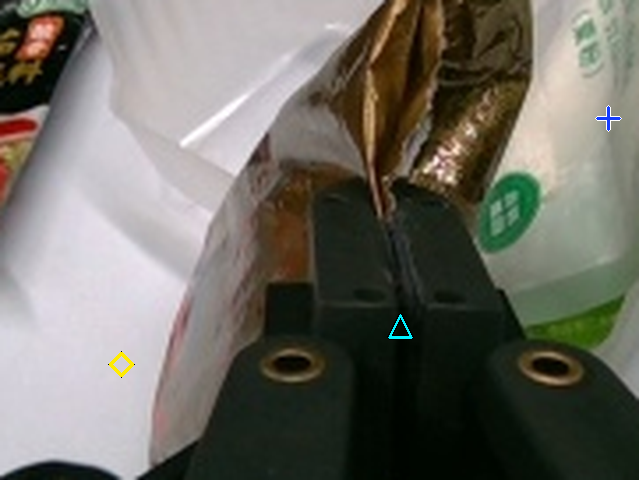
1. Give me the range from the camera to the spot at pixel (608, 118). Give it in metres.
The spot at pixel (608, 118) has a depth from the camera of 0.204 metres.
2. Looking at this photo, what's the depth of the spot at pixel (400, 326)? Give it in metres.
Measured from the camera, the spot at pixel (400, 326) is 0.084 metres away.
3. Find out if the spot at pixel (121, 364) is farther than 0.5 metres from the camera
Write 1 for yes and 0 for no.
0
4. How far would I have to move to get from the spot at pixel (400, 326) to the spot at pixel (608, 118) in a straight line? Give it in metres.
The Euclidean distance from the spot at pixel (400, 326) to the spot at pixel (608, 118) measures 0.144 metres.
